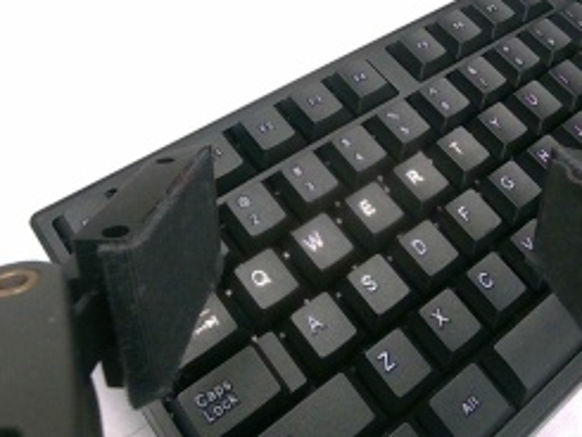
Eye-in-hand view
I need to know which is nearer the camera, the point at (400, 404) or the point at (245, 5).
1: the point at (400, 404)
2: the point at (245, 5)
1: the point at (400, 404)
Looking at this photo, what's the depth of the point at (224, 388)?
1: 125 mm
2: 249 mm
3: 32 mm
4: 63 mm
1: 125 mm
What's the distance from my viewpoint to the point at (27, 395)?
1: 8 mm
2: 31 mm
3: 59 mm
4: 16 mm
3: 59 mm
Can you estimate how far the point at (224, 388) is from the point at (112, 400)?
1: 38 mm
2: 18 mm
3: 80 mm
1: 38 mm
